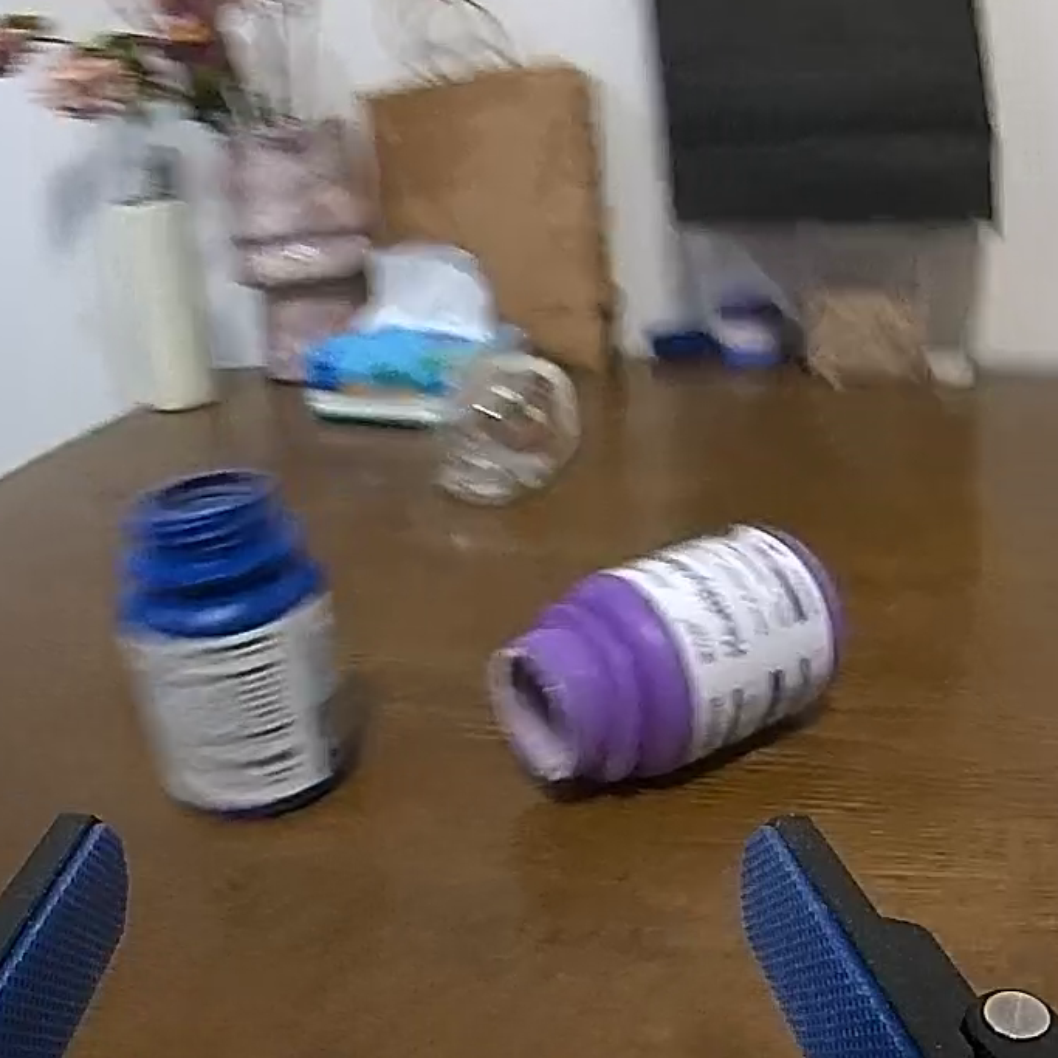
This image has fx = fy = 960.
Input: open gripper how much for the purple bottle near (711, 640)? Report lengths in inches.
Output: Roughly 2.3 in
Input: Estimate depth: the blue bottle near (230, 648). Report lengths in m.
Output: Roughly 0.262 m
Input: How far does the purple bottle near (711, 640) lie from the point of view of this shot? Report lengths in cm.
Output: Roughly 25.2 cm
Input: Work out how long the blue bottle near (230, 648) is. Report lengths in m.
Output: Roughly 0.104 m
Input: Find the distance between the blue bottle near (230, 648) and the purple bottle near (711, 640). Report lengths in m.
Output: Roughly 0.133 m
